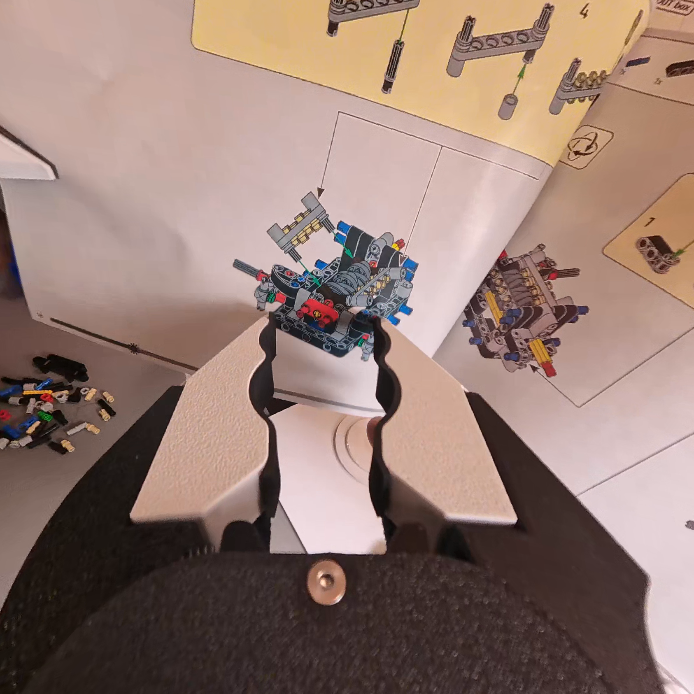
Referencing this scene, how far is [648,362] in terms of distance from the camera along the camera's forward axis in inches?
5.42

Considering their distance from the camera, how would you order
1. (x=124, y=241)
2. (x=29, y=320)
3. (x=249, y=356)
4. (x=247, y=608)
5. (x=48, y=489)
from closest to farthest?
(x=247, y=608)
(x=249, y=356)
(x=124, y=241)
(x=48, y=489)
(x=29, y=320)

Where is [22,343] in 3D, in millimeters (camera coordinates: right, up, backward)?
(-350, 3, -335)

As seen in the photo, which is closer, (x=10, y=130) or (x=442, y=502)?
(x=442, y=502)

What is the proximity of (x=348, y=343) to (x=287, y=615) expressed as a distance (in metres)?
0.117

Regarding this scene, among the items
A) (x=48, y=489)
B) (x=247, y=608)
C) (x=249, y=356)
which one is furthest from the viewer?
(x=48, y=489)

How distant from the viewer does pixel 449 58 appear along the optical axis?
11.6cm

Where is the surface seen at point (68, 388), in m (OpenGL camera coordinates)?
(-0.280, -0.042, -0.314)

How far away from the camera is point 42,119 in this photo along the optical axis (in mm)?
119

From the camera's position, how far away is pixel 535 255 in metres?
0.165

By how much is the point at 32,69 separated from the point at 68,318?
0.100 meters

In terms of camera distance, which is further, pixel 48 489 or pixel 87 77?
pixel 48 489

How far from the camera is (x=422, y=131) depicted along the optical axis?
0.125 metres

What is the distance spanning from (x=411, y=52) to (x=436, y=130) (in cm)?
2.5

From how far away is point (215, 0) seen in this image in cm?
10.7

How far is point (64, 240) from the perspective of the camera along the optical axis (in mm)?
139

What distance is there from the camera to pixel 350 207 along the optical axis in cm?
13.3

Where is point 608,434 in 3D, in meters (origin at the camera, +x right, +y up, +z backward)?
(0.110, -0.037, -0.147)

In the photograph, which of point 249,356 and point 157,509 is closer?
point 157,509

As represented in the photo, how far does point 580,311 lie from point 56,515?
0.186 metres

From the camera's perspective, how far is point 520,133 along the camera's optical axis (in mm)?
127

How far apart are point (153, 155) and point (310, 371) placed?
10.9 centimetres

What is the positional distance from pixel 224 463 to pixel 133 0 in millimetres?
151
